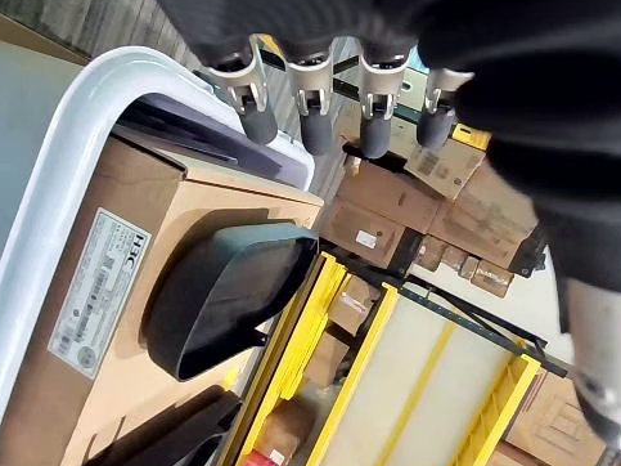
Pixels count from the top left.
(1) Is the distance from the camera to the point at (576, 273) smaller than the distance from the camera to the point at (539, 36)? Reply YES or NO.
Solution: NO
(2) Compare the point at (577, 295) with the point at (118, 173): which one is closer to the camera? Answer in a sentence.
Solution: The point at (577, 295) is in front.
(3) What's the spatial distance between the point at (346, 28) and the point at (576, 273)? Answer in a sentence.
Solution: I get 2.5 inches.
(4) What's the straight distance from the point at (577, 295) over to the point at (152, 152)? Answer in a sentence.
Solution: It comes to 11.8 inches.
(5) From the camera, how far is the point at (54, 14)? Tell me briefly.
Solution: Somewhere near 26.2 inches.
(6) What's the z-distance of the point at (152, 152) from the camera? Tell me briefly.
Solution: About 12.3 inches from the camera.
